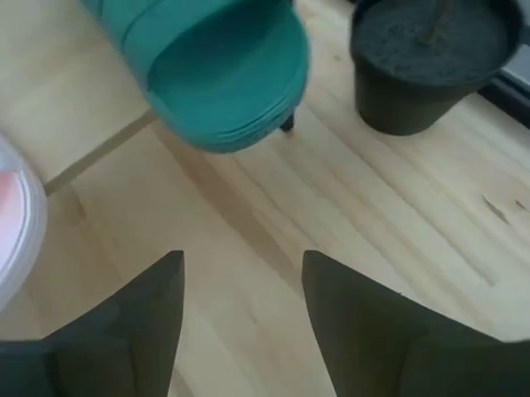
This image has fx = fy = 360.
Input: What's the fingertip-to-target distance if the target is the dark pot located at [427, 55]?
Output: ~0.270 meters
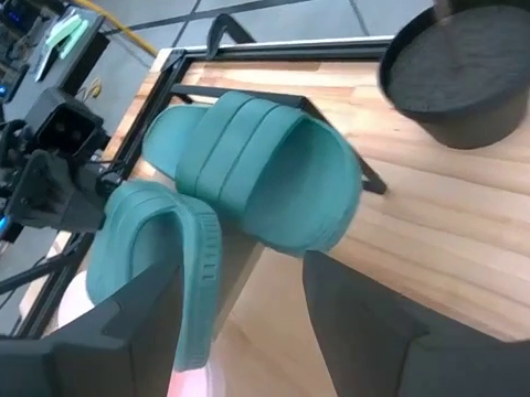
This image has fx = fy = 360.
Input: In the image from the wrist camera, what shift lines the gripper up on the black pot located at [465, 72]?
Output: 0.200 meters to the right, then 0.054 meters up
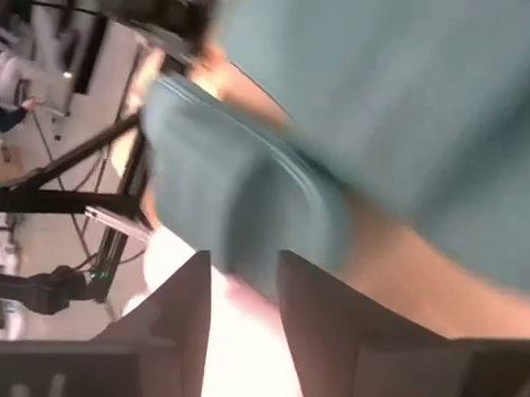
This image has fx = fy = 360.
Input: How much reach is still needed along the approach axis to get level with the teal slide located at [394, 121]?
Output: ~0.107 meters
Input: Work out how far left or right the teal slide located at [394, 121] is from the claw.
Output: 0.091 meters to the right
